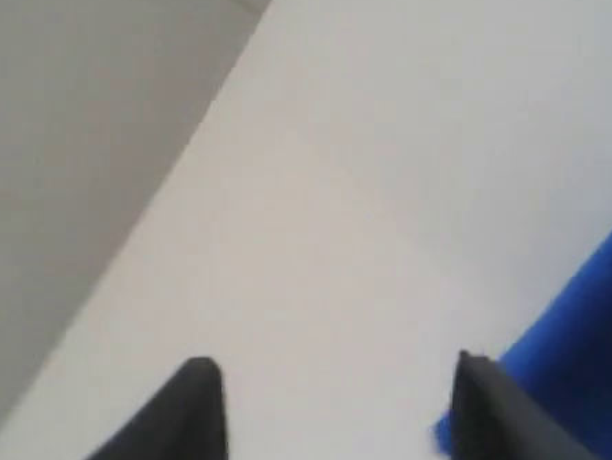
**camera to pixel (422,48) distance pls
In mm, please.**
307 millimetres

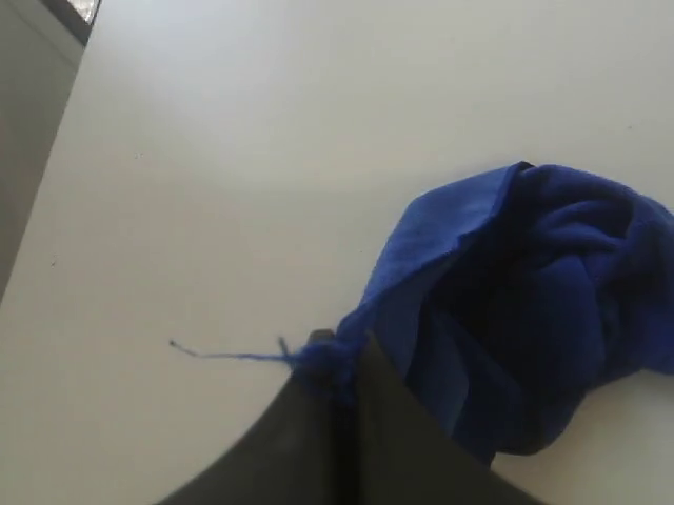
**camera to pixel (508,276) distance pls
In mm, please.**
329 millimetres

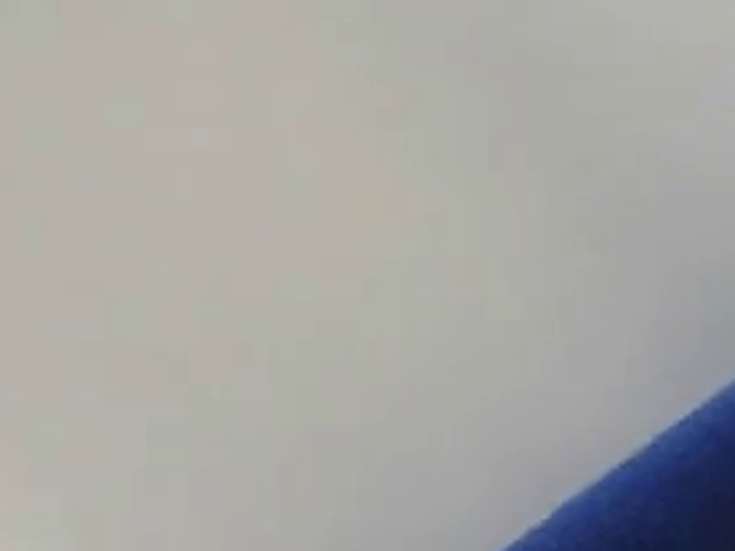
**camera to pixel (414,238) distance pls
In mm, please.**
210 millimetres

